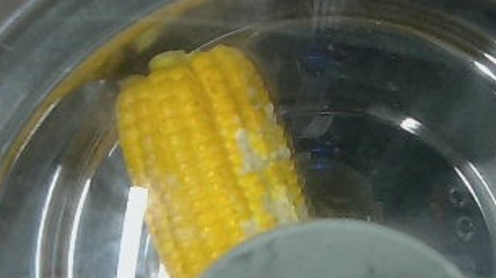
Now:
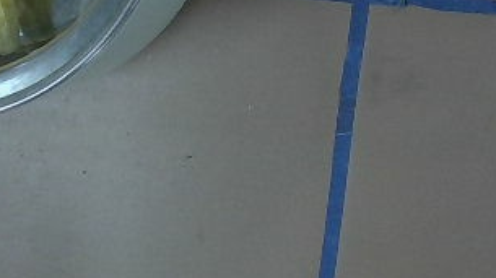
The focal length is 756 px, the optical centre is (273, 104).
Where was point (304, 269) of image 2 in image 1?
out of view
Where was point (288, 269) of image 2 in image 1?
out of view
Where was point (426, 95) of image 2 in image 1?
out of view
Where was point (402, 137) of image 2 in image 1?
out of view
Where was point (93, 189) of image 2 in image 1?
out of view
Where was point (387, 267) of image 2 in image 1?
out of view
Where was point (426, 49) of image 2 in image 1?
out of view
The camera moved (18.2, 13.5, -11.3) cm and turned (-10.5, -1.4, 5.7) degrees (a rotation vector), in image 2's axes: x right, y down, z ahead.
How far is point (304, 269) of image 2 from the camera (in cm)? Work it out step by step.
Same point in image 1: out of view, so can't triangulate
Depth by eye ≈ 47.6 cm
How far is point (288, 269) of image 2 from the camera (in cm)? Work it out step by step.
Same point in image 1: out of view, so can't triangulate
Depth by eye ≈ 47.6 cm
